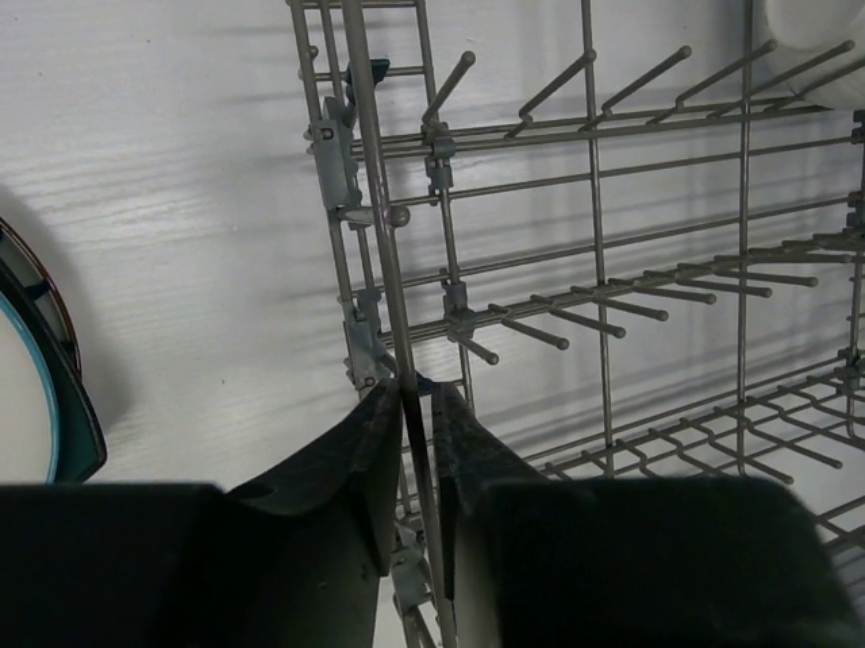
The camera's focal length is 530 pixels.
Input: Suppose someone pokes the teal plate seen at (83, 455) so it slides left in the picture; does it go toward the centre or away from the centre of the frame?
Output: away from the centre
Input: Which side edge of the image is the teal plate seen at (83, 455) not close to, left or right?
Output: right
